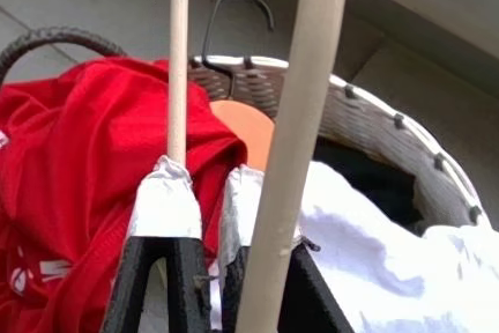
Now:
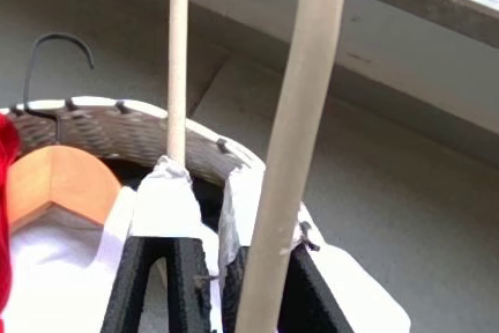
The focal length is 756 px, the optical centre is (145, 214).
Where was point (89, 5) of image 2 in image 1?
out of view
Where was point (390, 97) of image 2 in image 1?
out of view
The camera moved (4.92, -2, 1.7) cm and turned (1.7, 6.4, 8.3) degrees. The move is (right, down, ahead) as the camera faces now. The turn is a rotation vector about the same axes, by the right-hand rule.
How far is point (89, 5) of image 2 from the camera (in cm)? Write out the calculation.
Same point in image 1: out of view, so can't triangulate
Depth ≈ 92.3 cm
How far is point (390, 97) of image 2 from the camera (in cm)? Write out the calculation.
Same point in image 1: out of view, so can't triangulate
Depth ≈ 76.4 cm
